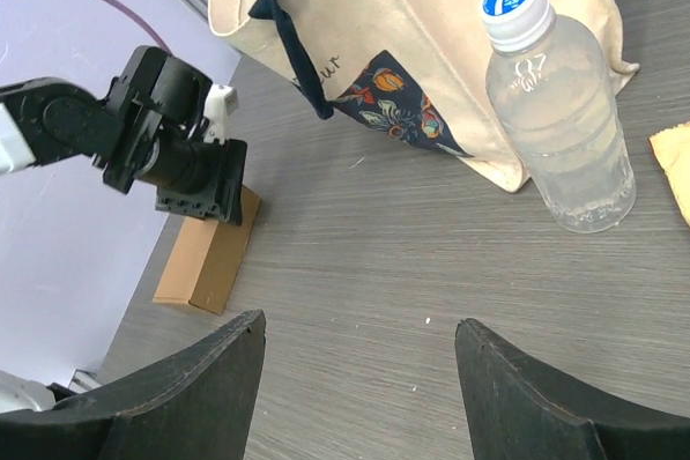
Determine how far the end effector tips are from the bottle. (in millimetres) Digits only. Answer: 168
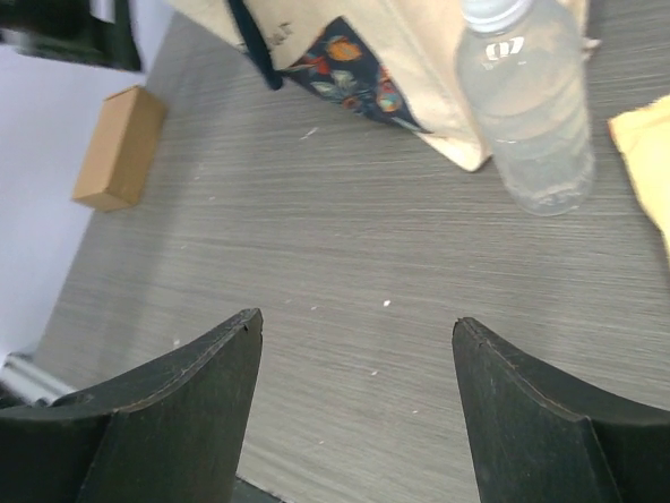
Determine how far the end effector tips are from the bottle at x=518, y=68. (in millimetres) Digits only. Answer: 150
